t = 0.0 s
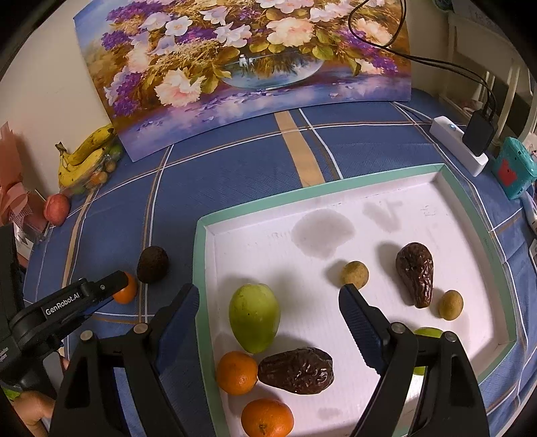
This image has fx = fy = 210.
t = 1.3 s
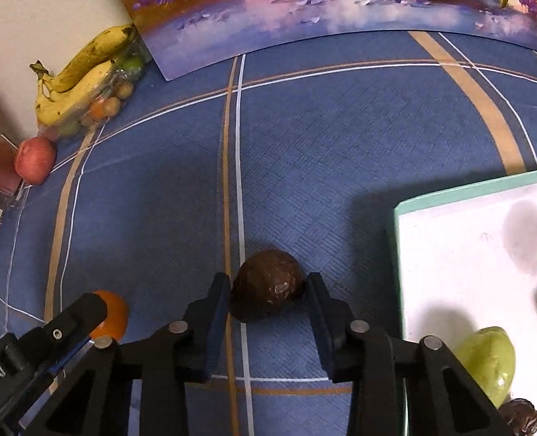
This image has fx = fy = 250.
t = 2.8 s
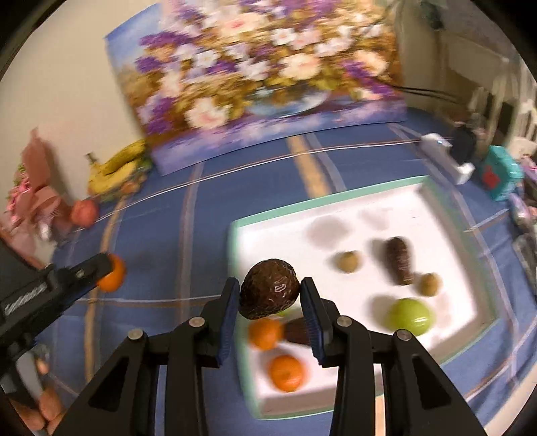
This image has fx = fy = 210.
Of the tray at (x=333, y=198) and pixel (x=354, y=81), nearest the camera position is the tray at (x=333, y=198).
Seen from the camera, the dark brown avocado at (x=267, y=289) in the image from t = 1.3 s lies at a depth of 0.112 metres.
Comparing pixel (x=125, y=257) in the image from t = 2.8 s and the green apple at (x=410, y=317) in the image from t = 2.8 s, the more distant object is pixel (x=125, y=257) in the image from t = 2.8 s.
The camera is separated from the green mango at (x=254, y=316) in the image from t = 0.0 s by 0.129 metres.
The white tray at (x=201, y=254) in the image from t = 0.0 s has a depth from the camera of 0.175 metres.
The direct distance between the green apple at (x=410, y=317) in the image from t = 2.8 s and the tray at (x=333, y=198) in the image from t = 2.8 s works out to 0.166 metres.
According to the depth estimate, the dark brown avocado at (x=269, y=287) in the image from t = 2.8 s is 0.110 metres from the camera.
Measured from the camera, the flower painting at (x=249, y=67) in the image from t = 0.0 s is 0.246 metres away.
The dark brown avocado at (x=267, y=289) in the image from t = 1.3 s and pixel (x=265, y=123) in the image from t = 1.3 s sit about 0.122 metres from each other.
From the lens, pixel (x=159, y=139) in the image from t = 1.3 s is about 0.209 metres away.
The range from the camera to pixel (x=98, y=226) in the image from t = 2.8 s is 0.390 metres.
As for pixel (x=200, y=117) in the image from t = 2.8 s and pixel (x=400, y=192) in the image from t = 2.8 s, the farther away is pixel (x=200, y=117) in the image from t = 2.8 s.
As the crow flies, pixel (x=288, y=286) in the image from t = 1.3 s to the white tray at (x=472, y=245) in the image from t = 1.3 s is 0.109 metres.
